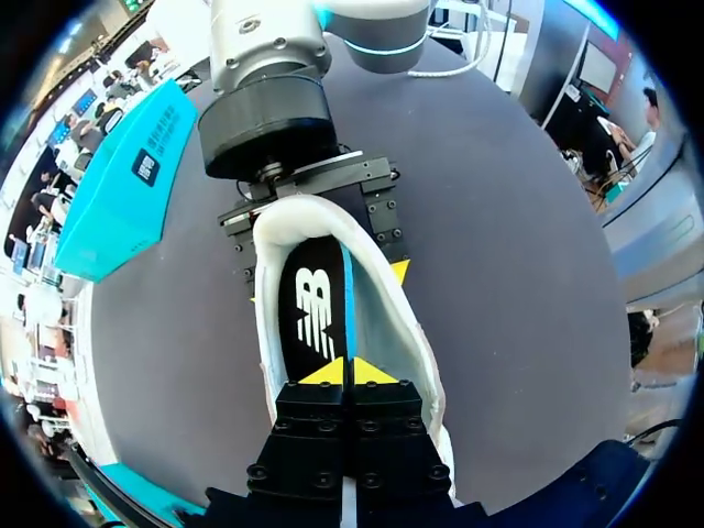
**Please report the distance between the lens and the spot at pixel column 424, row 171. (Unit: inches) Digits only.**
9.3

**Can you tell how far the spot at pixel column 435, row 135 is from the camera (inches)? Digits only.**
9.9

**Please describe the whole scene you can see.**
A white shoe with a black New Balance insole is held between two robot grippers above a dark grey table. A teal box stands on the left side of the table, and a white and grey robot arm reaches in from the top. People and equipment are visible in the busy room around the table.

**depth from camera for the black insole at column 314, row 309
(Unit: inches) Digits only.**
4.8

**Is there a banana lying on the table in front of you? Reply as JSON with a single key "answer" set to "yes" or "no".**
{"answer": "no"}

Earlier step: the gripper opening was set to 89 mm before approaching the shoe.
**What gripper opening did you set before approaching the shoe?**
89 mm

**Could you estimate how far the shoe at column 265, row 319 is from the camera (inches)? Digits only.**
4.9

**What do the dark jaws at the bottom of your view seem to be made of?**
Black metal or hard plastic

